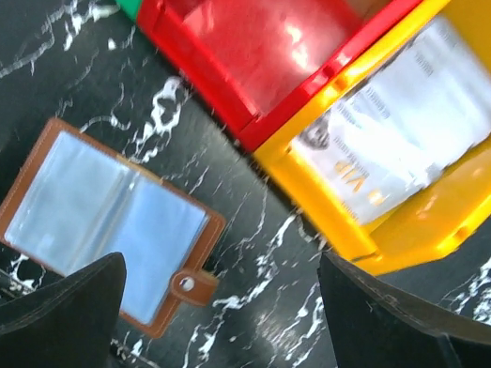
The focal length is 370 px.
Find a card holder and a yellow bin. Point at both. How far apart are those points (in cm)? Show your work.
Card holder: at (79, 205), depth: about 27.7 cm
Yellow bin: at (427, 228), depth: about 23.2 cm
Difference across the image: about 23.9 cm
Depth difference = 27.7 - 23.2 = 4.5 cm
Total distance = sqrt(difference across the image^2 + depth difference^2) = sqrt(23.9^2 + 4.5^2) = 24.3 cm
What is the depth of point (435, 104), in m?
0.263
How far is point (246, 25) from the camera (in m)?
0.278
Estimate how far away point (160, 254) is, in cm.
26.8
